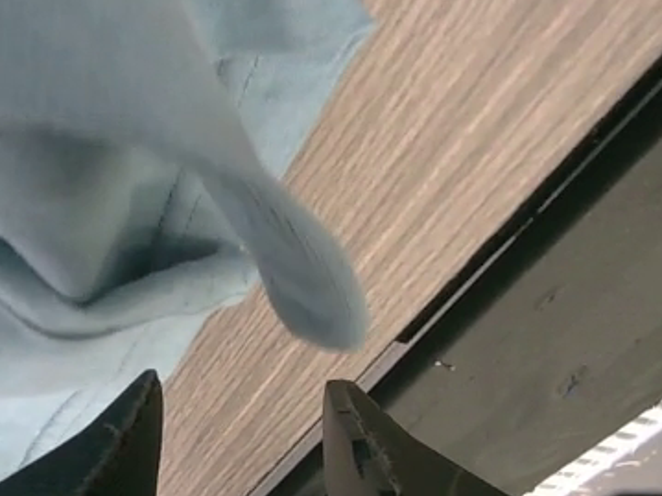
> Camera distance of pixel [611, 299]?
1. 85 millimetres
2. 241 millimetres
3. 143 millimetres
2
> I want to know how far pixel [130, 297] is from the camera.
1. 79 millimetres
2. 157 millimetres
2
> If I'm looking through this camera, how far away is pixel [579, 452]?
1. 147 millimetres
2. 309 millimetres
2
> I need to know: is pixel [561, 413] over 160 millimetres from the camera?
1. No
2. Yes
2
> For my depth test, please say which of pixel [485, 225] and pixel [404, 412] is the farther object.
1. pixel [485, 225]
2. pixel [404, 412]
2
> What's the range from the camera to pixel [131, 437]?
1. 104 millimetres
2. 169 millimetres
1
